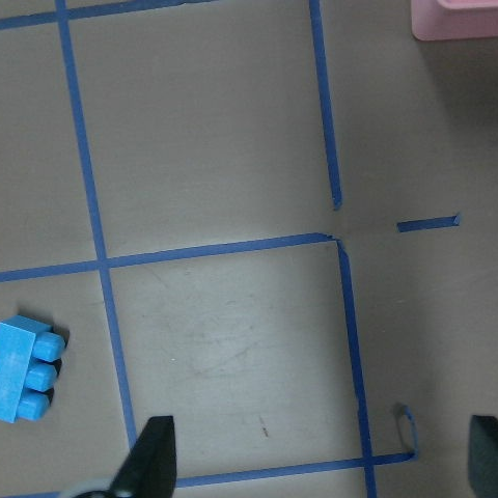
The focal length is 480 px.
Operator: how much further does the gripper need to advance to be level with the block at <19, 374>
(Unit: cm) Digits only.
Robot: 29.6
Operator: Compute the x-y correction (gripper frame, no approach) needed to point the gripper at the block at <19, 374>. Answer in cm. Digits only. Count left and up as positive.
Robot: (27.6, -9.6)
